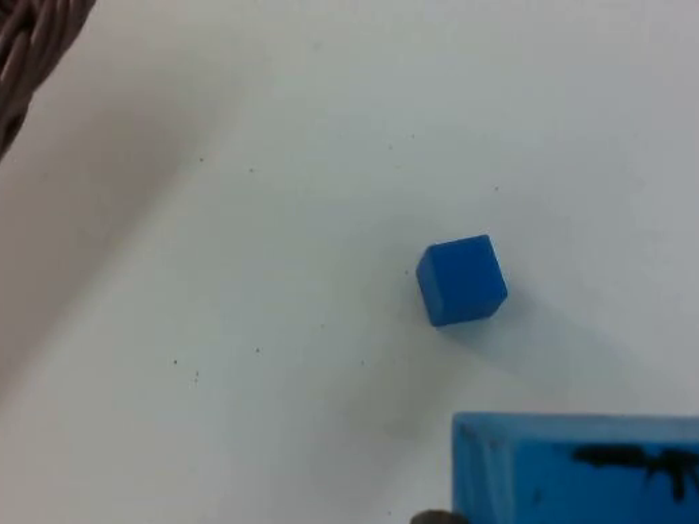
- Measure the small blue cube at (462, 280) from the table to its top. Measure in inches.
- approx. 1.2 inches
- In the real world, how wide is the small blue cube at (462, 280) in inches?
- approx. 1.5 inches
